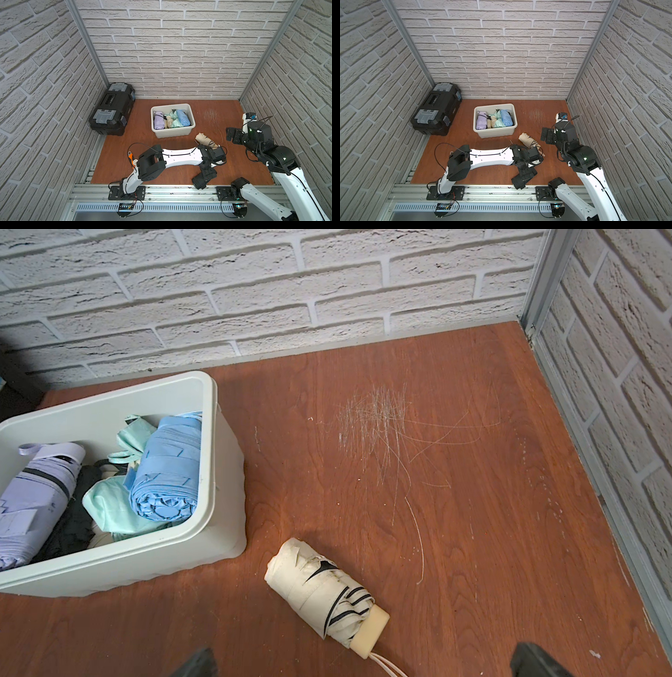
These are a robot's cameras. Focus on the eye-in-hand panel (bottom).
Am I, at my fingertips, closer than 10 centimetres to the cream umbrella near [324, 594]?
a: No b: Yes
a
